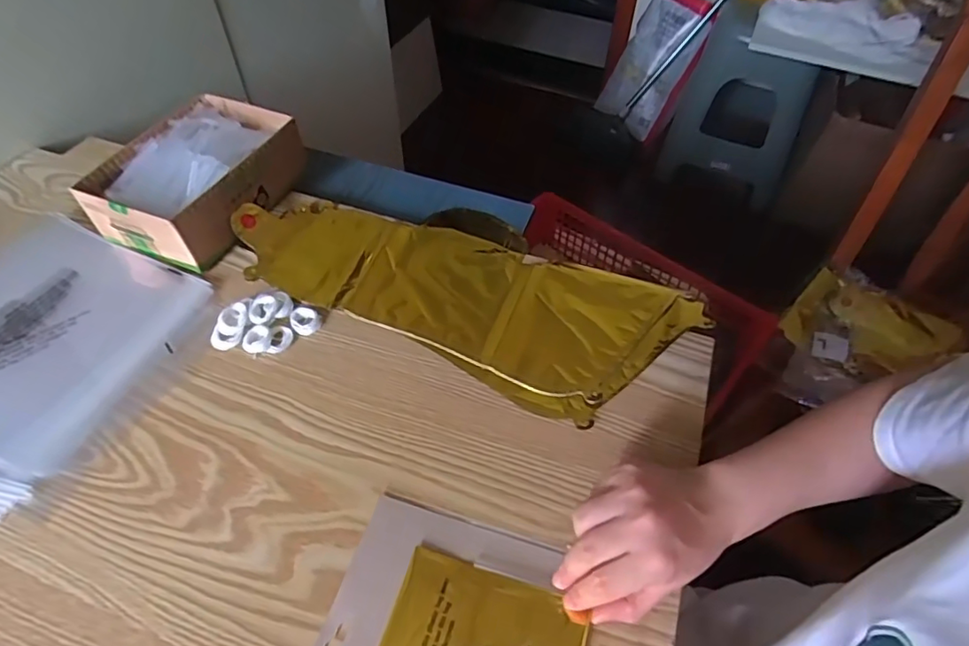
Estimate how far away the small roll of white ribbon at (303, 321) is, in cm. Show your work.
Edge pixels: (288, 320), (321, 320)
Actual size ≈ 3.0 cm
Size in pixels = 321 - 288 = 33 px
Focal length ≈ 560 px
Distance from the camera = focal length * actual size / size in pixels = 560 * 3.0 / 33 = 50.9 cm
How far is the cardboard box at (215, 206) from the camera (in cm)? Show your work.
Edge pixels: (116, 244), (286, 114)
Actual size ≈ 21.8 cm
Size in pixels = sqrt((286 - 116)^2 + (244 - 114)^2) = 214 px
Distance from the camera = focal length * actual size / size in pixels = 560 * 21.8 / 214 = 57.0 cm
